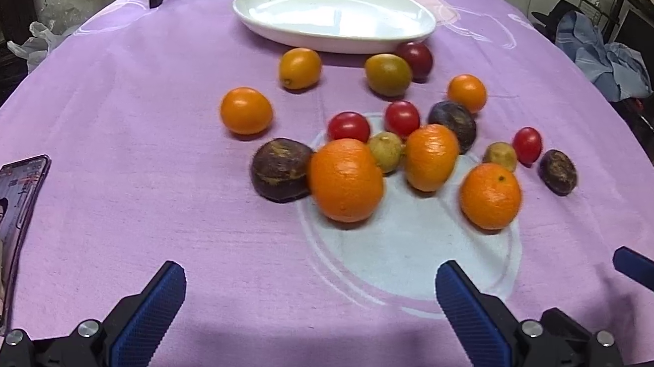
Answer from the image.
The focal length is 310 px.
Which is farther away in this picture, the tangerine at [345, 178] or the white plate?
The white plate
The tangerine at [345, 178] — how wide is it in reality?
Roughly 0.037 m
